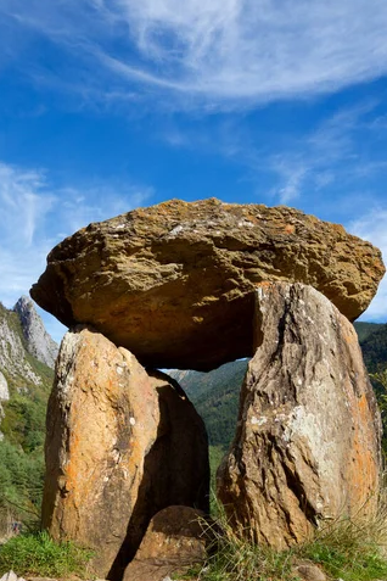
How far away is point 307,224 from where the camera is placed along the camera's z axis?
8.36 meters

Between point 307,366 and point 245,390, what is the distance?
812mm

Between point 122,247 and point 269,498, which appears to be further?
point 122,247

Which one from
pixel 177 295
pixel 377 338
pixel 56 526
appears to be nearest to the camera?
pixel 56 526

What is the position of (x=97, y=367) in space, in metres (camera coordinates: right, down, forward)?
(-1.33, 1.07, 8.08)

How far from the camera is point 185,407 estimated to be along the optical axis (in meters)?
9.74

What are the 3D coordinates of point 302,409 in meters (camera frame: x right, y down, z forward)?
(1.22, 1.34, 6.49)

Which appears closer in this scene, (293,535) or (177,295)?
(293,535)

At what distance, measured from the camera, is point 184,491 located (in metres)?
8.76

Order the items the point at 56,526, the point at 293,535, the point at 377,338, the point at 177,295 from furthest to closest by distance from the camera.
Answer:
the point at 377,338 > the point at 177,295 > the point at 56,526 > the point at 293,535

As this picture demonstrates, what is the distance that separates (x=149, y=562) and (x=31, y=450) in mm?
60531

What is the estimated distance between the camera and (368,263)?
9021 mm

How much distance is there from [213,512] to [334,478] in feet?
8.50

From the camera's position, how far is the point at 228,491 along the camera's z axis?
614 centimetres

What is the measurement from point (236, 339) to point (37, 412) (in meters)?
73.6

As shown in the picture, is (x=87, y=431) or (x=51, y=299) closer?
(x=87, y=431)

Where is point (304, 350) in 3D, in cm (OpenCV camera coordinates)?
(139, 75, 723)

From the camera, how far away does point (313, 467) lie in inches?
243

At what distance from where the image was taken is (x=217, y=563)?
577 cm

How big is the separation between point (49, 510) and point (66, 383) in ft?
5.38

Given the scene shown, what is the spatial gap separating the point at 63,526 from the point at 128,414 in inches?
64.7

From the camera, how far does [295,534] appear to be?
590 centimetres

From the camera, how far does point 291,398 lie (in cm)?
661
